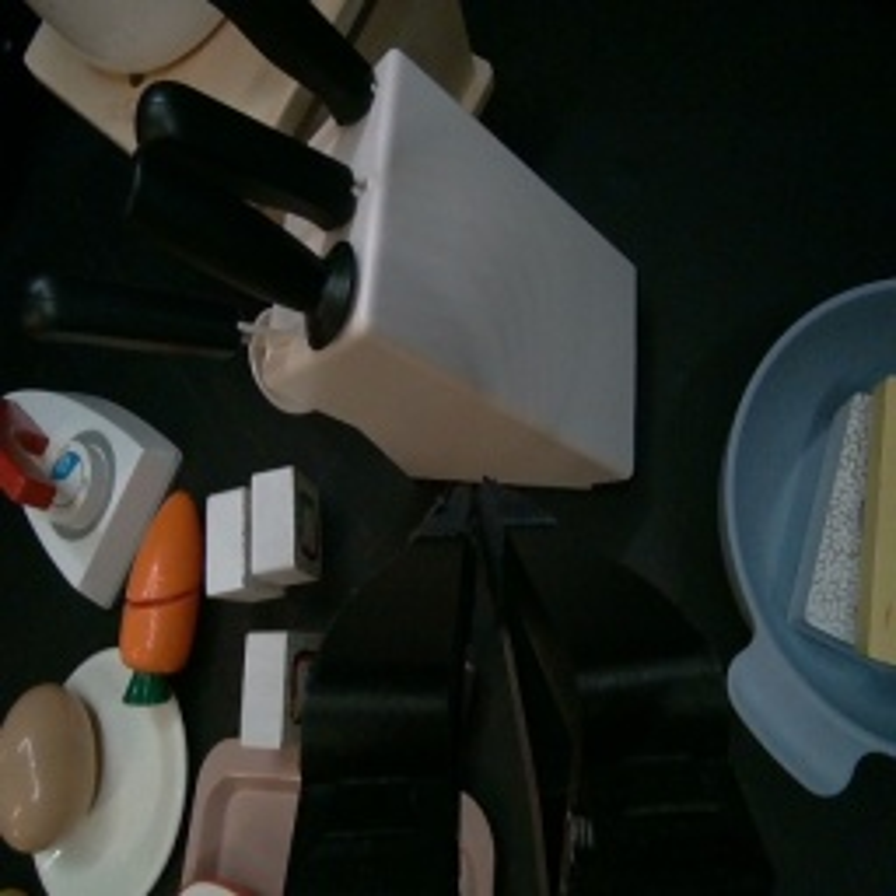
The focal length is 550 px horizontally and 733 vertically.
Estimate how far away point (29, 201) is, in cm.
47.7
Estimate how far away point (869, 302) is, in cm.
20.3
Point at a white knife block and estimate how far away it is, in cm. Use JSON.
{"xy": [491, 330], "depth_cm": 19.3}
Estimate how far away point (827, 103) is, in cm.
27.6
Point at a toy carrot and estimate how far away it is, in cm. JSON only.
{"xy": [162, 596], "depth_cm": 29.7}
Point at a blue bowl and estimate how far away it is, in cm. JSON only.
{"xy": [817, 708], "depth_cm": 18.4}
